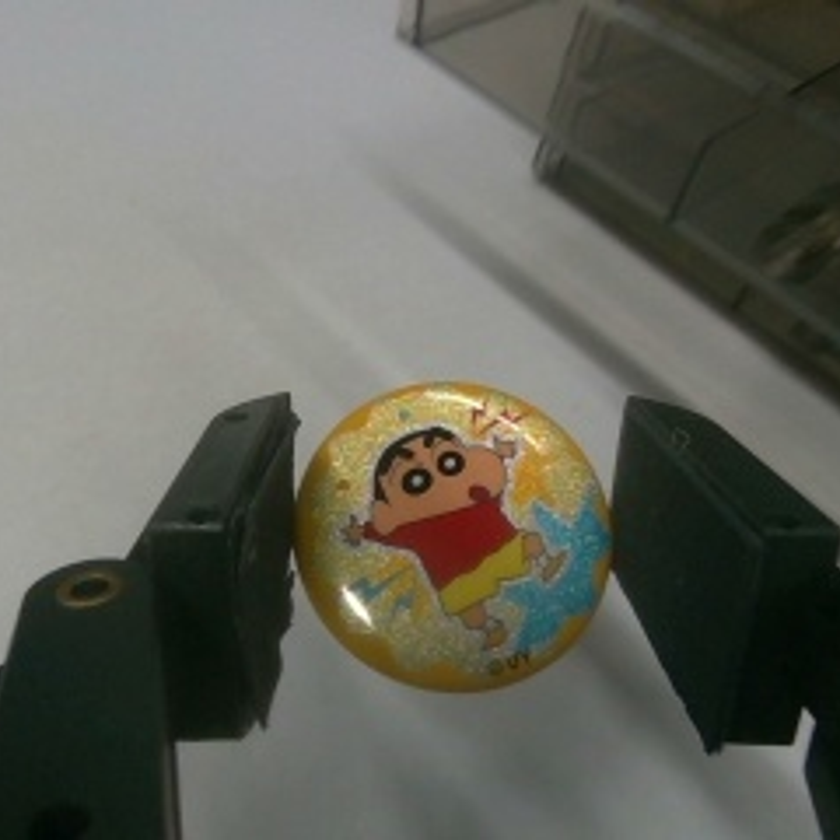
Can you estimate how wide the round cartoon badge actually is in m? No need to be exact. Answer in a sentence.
Edge to edge, the round cartoon badge spans 0.04 m.
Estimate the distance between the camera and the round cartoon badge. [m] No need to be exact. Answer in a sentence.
From the lens, the round cartoon badge is about 0.09 m away.
